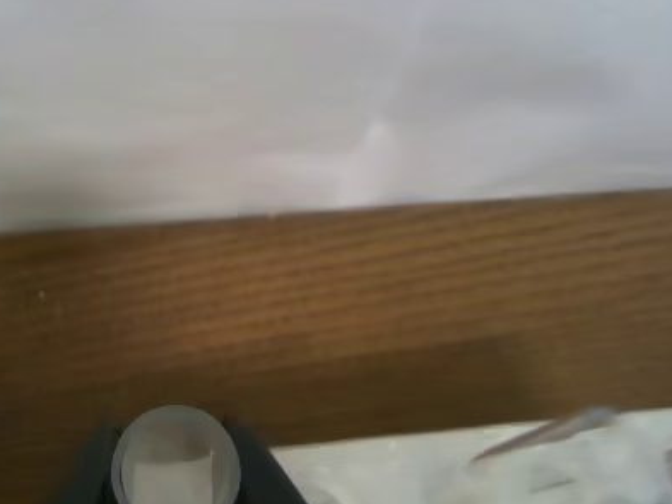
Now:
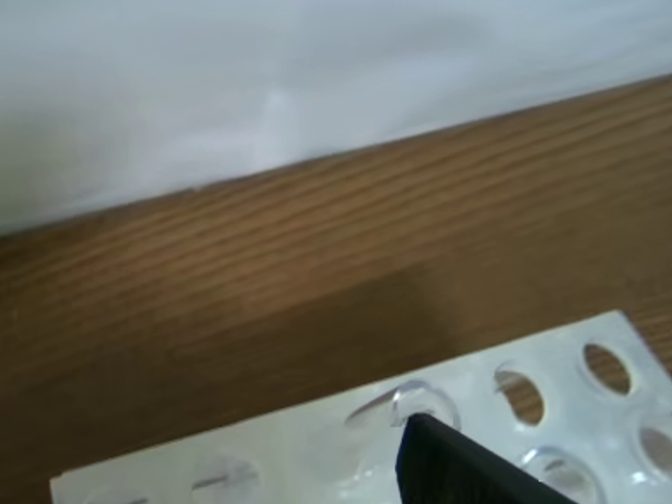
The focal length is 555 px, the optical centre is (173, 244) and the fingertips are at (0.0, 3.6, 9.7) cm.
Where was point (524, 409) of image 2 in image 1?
out of view
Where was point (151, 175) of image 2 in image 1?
[225, 192]
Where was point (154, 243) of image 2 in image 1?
[220, 263]
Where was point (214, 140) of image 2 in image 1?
[299, 165]
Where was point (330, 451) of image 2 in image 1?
[445, 499]
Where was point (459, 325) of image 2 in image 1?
[556, 408]
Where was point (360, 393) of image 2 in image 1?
[488, 433]
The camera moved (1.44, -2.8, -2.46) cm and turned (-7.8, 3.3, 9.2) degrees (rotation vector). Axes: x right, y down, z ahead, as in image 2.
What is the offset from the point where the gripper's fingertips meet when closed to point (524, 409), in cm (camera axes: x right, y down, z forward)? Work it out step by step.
Match in image 1: out of view, so can't triangulate
Depth by eye ~ 16.1 cm
Right of the camera = (x - centre x) * depth / focal length = (524 - 173) * 16.1 / 555 = 10.2 cm
Down from the camera = (y - centre y) * depth / focal length = (409 - 244) * 16.1 / 555 = 4.8 cm
From the fingertips = (right, down, depth) - fingertips = (10.2, 4.8, 16.1) - (0.0, 3.6, 9.7) = (10.2, 1.2, 6.4) cm
Between the fingers? no
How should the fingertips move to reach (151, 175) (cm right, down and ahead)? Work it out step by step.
Match in image 1: (225, 192)
Lens distortion: small
Without the rotation = (225, 192) rotated by (7.8, -3.3, -9.2) degrees = (179, 110)
Parallax in y = 110 - 175 = -65 px
Pixels from centre = 110 - 244 = -134 px
Depth = (focal length * move down - pixels from centre * move ahead) / parallax = (555 * (-2.8) - (-134) * (-2.46)) / (-65) = (-1554 - 329.64) / (-65) = -1883.64 / (-65) = 29.0 cm
Right of the camera = (x - centre x) * depth / focal length = (151 - 173) * 29.0 / 555 = -1.1 cm
Down from the camera = (y - centre y) * depth / focal length = (175 - 244) * 29.0 / 555 = -3.6 cm
From the fingertips = (right, down, depth) - fingertips = (-1.1, -3.6, 29.0) - (0.0, 3.6, 9.7) = (-1.1, -7.2, 19.3) cm
Between the fingers? no
